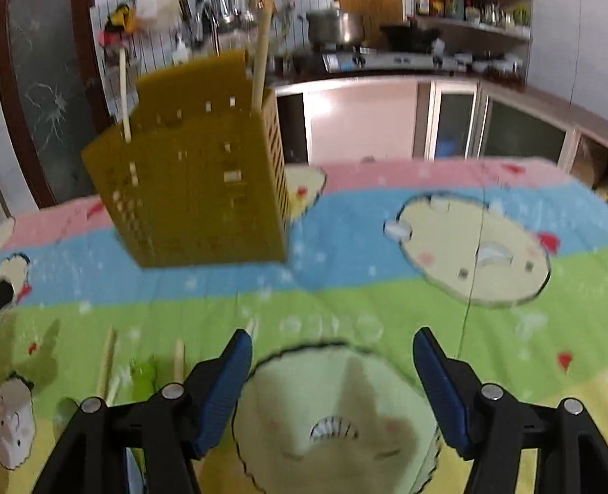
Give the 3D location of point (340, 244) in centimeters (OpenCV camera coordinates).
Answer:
(3.1, -0.2, 25.8)

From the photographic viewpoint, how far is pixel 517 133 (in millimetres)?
1059

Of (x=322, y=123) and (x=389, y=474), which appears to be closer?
(x=389, y=474)

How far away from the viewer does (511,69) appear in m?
1.186

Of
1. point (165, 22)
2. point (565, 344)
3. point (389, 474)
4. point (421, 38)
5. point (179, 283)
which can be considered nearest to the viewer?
point (389, 474)

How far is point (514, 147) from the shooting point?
1111mm

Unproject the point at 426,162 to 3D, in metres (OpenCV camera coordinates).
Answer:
(0.153, -0.108, 0.347)

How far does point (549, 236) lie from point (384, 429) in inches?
9.64

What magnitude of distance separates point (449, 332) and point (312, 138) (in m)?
1.030

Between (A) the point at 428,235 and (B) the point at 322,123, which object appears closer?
(A) the point at 428,235

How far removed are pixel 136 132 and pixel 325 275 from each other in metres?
0.219

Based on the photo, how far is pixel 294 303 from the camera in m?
0.216

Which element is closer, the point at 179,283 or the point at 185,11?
the point at 179,283

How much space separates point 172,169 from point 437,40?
152.2 cm

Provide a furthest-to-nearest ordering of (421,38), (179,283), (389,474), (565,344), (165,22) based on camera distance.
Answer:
(421,38), (165,22), (179,283), (565,344), (389,474)

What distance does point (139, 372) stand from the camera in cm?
16.9

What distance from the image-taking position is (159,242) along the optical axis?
244 millimetres

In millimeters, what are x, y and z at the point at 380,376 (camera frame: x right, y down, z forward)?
(45, 77, 164)

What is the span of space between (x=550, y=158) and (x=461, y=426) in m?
1.395

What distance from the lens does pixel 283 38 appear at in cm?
122.8

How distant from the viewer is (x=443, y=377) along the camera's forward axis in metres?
0.080

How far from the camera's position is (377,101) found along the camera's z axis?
3.647ft

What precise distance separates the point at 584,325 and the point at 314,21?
132.2 cm
